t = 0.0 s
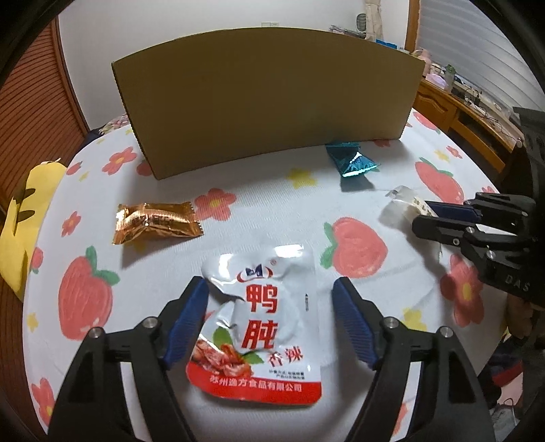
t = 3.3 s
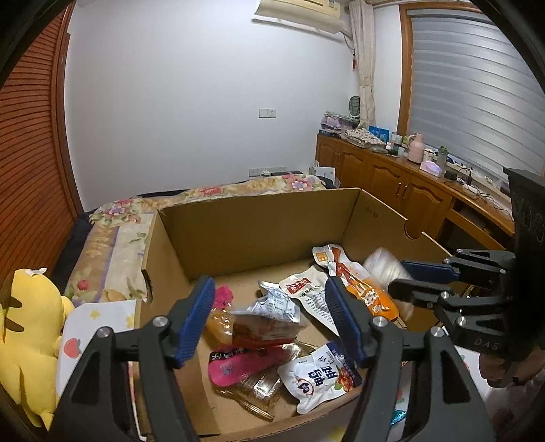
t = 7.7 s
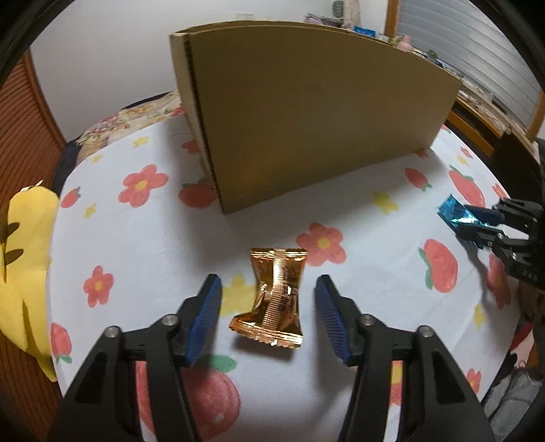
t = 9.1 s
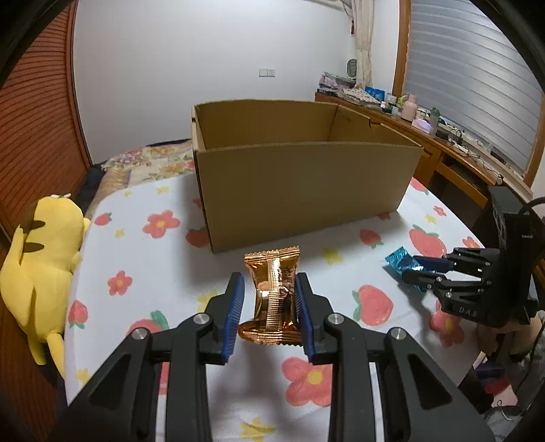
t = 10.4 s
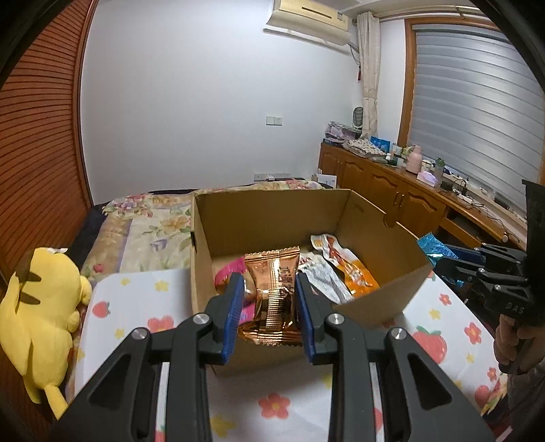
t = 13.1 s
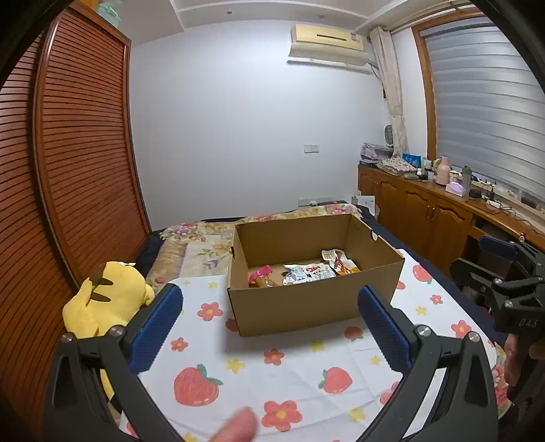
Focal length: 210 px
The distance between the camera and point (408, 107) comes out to 1595 millimeters.
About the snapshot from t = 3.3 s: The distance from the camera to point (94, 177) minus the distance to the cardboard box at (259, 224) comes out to 1126 millimeters.
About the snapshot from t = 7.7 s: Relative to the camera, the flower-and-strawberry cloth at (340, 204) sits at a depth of 162 millimeters.
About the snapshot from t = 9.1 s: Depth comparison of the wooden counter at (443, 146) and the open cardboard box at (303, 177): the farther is the wooden counter.
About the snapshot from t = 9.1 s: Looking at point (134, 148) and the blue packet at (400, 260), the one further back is point (134, 148).
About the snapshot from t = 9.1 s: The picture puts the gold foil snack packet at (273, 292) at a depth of 119 millimeters.
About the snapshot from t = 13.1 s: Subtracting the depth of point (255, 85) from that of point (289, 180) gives 472 millimeters.
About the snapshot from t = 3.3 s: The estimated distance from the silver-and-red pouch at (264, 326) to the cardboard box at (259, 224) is 151 millimeters.
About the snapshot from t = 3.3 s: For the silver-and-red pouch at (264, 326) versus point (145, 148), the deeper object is point (145, 148).
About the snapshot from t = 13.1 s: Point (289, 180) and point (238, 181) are 550 millimeters apart.
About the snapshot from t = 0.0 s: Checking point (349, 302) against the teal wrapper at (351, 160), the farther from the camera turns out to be the teal wrapper at (351, 160).
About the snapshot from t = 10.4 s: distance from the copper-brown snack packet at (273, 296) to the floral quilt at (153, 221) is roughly 999 millimeters
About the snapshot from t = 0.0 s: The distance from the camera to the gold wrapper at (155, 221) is 129 millimeters.
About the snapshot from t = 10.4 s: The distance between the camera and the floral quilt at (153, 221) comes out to 928 millimeters.
